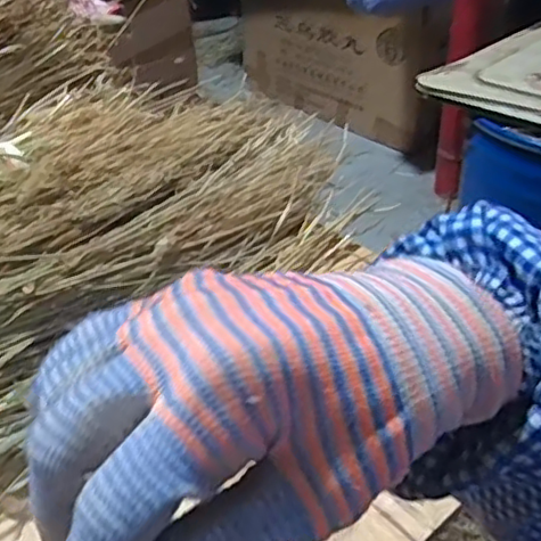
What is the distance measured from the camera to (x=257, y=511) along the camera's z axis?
185 millimetres

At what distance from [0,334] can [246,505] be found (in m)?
0.41

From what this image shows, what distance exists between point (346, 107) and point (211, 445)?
210.2cm

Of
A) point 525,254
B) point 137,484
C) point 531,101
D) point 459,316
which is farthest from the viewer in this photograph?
point 531,101

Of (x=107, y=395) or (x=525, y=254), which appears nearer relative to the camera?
(x=107, y=395)

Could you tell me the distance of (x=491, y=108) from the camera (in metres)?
1.15

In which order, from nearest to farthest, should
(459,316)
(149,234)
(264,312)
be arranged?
(264,312) < (459,316) < (149,234)

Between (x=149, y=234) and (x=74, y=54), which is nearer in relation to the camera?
(x=149, y=234)

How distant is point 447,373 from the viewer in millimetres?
201

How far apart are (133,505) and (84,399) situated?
0.099 feet

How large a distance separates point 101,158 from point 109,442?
608 millimetres

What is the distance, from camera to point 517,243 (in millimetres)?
238

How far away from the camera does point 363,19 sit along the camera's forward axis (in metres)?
1.95

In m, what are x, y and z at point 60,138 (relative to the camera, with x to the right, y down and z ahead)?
(-0.240, -0.151, 0.768)

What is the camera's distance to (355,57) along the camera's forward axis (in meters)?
2.06

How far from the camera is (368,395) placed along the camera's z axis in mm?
187

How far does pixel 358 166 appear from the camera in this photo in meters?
2.05

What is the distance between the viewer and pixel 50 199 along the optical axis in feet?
2.21

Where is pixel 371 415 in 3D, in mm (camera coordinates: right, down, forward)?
(25, 37, 187)

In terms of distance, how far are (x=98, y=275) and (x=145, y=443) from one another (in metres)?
0.43

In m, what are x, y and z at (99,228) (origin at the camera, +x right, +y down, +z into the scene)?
(-0.170, -0.042, 0.678)

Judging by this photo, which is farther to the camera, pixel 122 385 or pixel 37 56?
pixel 37 56

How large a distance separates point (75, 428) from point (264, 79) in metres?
2.50
